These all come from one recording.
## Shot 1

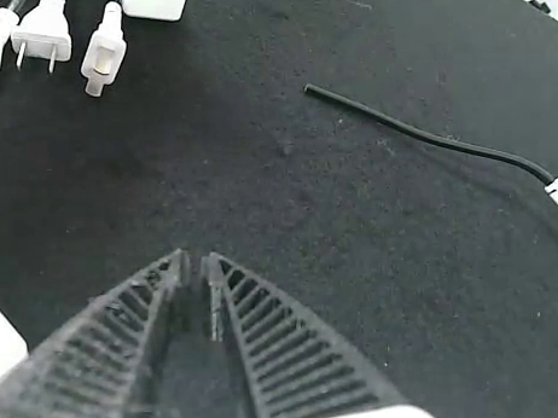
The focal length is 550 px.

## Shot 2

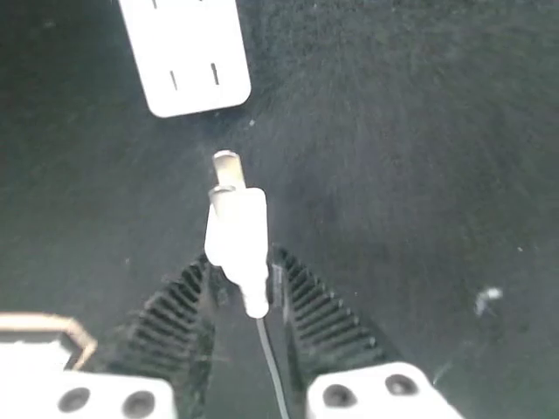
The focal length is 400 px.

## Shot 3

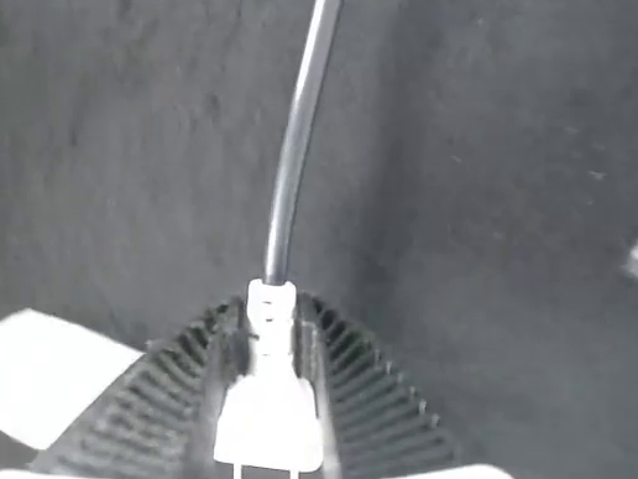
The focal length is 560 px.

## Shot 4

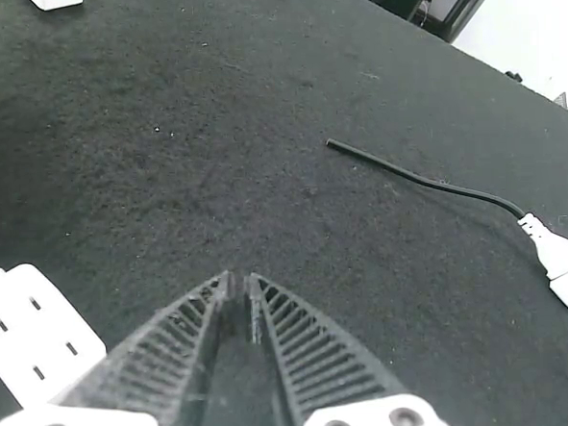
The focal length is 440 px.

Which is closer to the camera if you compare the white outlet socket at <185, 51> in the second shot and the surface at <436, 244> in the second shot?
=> white outlet socket at <185, 51> in the second shot
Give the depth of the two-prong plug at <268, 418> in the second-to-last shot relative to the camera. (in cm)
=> 12.8
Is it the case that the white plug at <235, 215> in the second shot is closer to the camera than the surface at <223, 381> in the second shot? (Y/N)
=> Y
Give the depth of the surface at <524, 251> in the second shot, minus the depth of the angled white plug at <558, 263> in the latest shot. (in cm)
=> -9.2
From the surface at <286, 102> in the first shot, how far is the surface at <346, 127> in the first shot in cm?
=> 3.2
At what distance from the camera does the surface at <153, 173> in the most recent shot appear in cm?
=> 21.1
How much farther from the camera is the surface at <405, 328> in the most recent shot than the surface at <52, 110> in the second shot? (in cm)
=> 7.9
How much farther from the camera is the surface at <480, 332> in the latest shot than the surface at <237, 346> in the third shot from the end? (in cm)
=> 5.0
